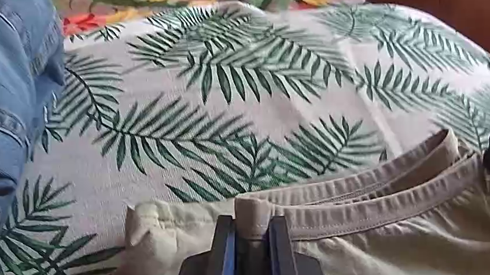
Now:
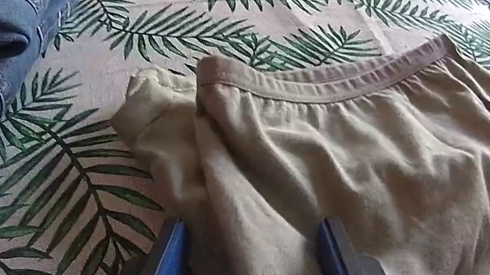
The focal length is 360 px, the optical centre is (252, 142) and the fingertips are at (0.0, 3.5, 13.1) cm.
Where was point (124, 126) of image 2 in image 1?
out of view
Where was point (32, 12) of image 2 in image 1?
[14, 147]
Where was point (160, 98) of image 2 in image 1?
[165, 252]
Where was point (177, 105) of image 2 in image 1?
[184, 255]
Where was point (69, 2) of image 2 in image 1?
[54, 92]
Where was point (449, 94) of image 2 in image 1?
[473, 225]
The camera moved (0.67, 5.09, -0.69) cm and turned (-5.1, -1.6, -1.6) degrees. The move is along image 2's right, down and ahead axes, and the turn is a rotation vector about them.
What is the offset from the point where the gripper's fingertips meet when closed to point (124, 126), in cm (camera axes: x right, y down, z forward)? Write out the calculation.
In image 1: out of view, so can't triangulate
Estimated depth ≈ 14.7 cm
Right of the camera ≈ -5.5 cm
Down from the camera ≈ -0.7 cm
Offset = (right, down, depth) − fingertips = (-5.5, -0.7, 14.7) − (0.0, 3.5, 13.1) = (-5.5, -4.2, 1.6) cm
If I closed now, would that point be between the fingertips? no
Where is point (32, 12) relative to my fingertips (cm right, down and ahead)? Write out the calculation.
In image 1: (14, 147)
Lens distortion: too large to triangulate
Estimated depth ≈ 14.3 cm
Right of the camera ≈ -10.8 cm
Down from the camera ≈ -6.4 cm
Offset = (right, down, depth) − fingertips = (-10.8, -6.4, 14.3) − (0.0, 3.5, 13.1) = (-10.8, -9.9, 1.2) cm
If I closed now, would that point be between the fingertips? no
